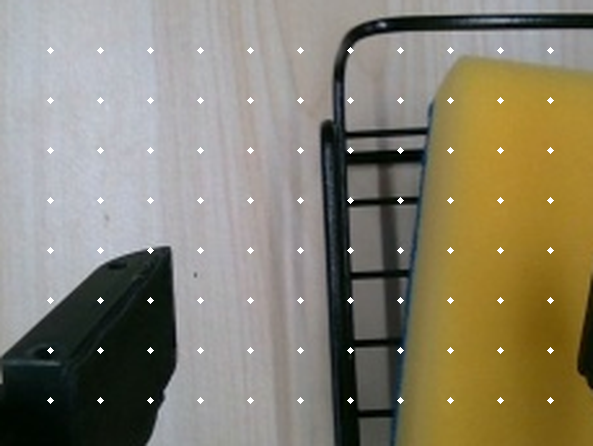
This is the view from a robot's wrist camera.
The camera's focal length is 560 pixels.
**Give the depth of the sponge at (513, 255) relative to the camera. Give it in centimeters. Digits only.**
10.7

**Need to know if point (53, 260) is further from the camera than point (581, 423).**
yes

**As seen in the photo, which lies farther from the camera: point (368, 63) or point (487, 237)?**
point (368, 63)

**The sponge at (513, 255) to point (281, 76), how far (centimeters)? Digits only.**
10.2

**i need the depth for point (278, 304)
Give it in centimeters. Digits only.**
17.6

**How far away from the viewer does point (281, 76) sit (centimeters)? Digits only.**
18.1

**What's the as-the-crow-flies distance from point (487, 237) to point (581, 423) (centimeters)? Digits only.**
4.0

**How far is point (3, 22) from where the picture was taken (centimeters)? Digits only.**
18.5

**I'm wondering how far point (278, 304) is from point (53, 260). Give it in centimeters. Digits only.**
7.2

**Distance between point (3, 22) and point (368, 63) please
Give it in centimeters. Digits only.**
11.8

